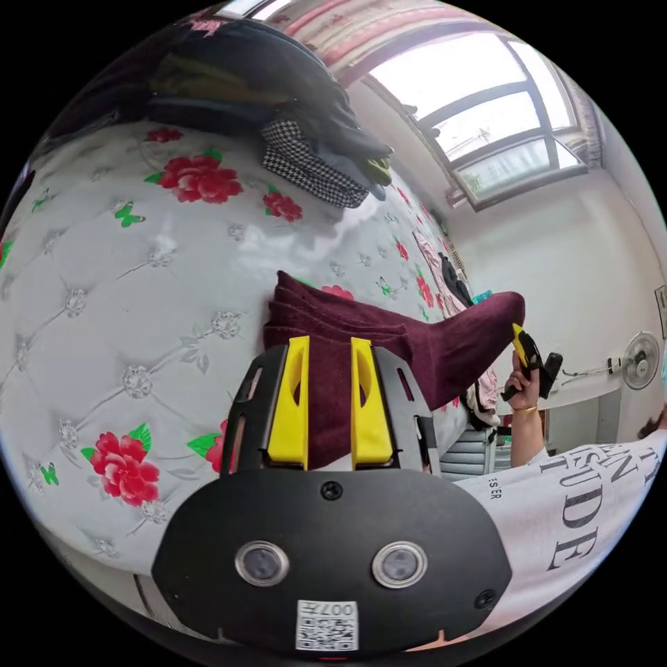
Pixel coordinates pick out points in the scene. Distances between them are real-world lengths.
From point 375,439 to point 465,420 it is 38.8 inches.
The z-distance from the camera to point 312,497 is 1.7 inches.
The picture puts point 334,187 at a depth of 14.4 inches.
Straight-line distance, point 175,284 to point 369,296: 13.9 inches.
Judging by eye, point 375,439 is 2.6 inches from the camera.
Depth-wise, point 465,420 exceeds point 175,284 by 23.0 inches.
